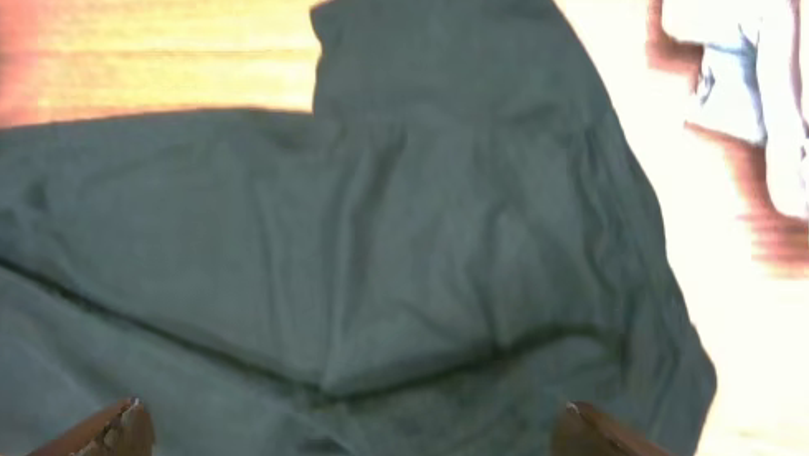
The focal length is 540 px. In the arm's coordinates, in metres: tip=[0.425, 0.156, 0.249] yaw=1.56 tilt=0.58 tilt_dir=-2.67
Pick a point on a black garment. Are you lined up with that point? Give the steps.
Black garment: pixel (360, 276)
Spot straight below the gripper: (468, 320)
Error right in the image ≈ -0.071 m
Error up in the image ≈ 0.027 m
Image right, in the arm's axes = (cos(yaw), sin(yaw)) = (cos(1.56), sin(1.56)) = (0.011, 1.000)
Image up, in the arm's axes = (-sin(yaw), cos(yaw)) = (-1.000, 0.011)
Move = error right × image right + error up × image up = -0.071 × (0.011, 1.000) + 0.027 × (-1.000, 0.011) = (-0.028, -0.071) m
Goal = tip + move = (0.425, 0.156) + (-0.028, -0.071) = (0.397, 0.085) m
Length of the move = √((-0.028)² + (-0.071)²) = 0.076 m
Lined up (within 0.02 m)? 0.076 ≥ 0.02, so no
